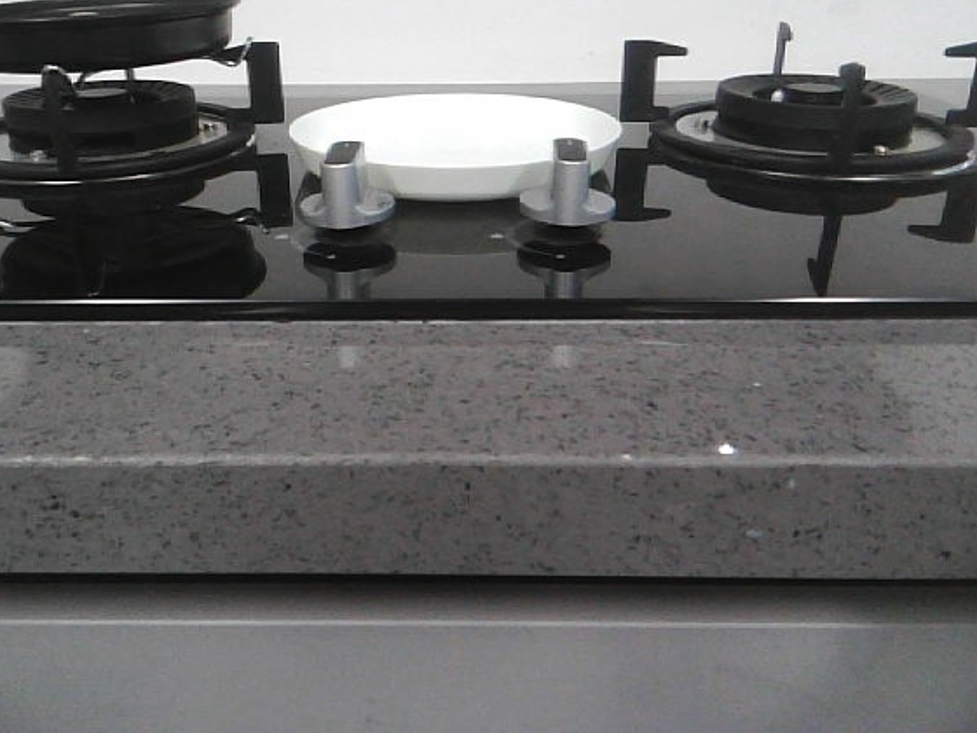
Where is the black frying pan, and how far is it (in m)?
(122, 32), 0.432 m
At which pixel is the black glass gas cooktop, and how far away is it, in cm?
(348, 253), 36.0 cm
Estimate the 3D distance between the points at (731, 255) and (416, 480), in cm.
68.3
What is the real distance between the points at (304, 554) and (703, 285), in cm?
68.3
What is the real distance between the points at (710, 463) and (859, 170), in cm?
28.0
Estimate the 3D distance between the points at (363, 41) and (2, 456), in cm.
61.3
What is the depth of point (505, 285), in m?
0.861
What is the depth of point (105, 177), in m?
0.454
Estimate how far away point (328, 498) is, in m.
0.238
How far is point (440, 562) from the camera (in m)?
0.245
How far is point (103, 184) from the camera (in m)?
0.453
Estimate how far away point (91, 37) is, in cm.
42.8
